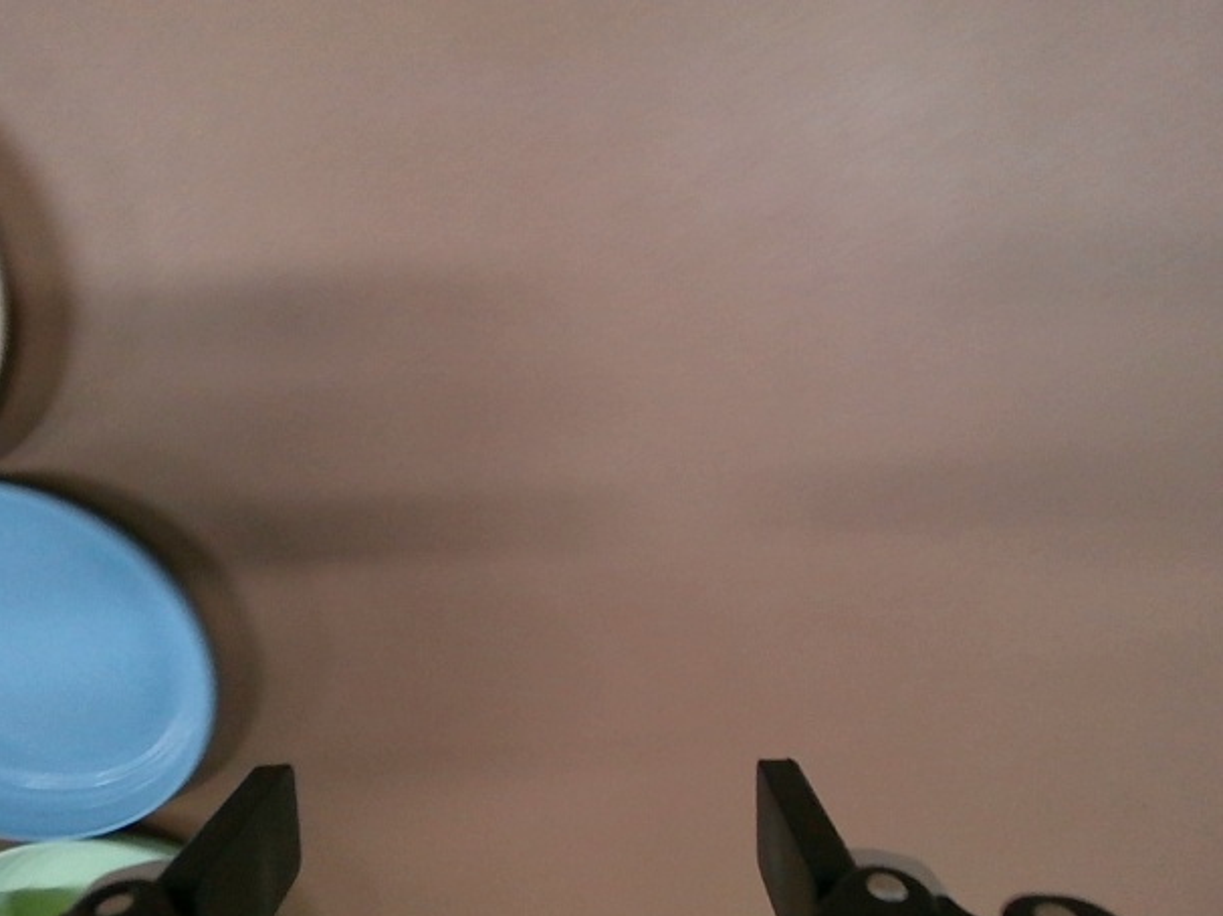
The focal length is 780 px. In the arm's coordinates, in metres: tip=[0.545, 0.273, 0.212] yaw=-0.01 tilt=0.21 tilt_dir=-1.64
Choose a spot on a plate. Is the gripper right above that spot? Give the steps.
Plate: pixel (73, 670)
Where the gripper would land: (559, 467)
Error right in the image ≈ -0.250 m
Error up in the image ≈ -0.104 m
Image right, in the arm's axes = (cos(yaw), sin(yaw)) = (cos(-0.01), sin(-0.01)) = (1.000, -0.010)
Image up, in the arm's axes = (-sin(yaw), cos(yaw)) = (0.010, 1.000)
Move = error right × image right + error up × image up = -0.250 × (1.000, -0.010) + (-0.104) × (0.010, 1.000) = (-0.251, -0.101) m
Goal = tip + move = (0.545, 0.273) + (-0.251, -0.101) = (0.294, 0.172) m
Length of the move = √((-0.251)² + (-0.101)²) = 0.271 m
Lined up (within 0.02 m)? 0.271 ≥ 0.02, so no
